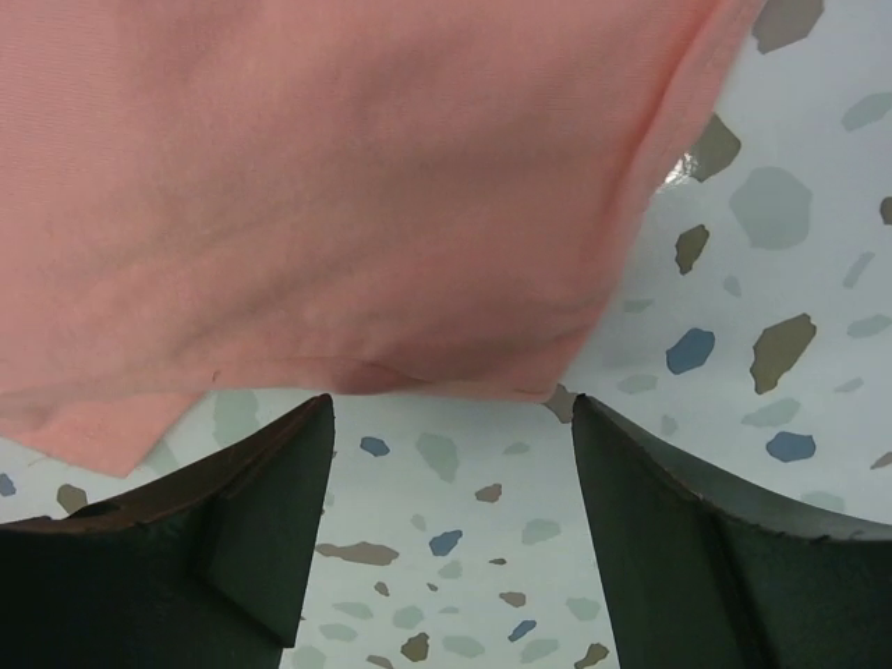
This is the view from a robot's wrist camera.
(1) The pink cloth at x=342, y=195, left or right of the fingertips, and how much? (in cm) No need to be exact. Reply in plain English.
Solution: The lateral shift required before the jaws line up with the pink cloth at x=342, y=195 is 3 cm to the left.
(2) Robot, how far forward along the gripper's axis is the pink cloth at x=342, y=195 from your fingertips? (in cm) No need to be exact. Reply in plain English.
Solution: Measured along the approach axis, the fingertips are short of the pink cloth at x=342, y=195 by 4 cm.
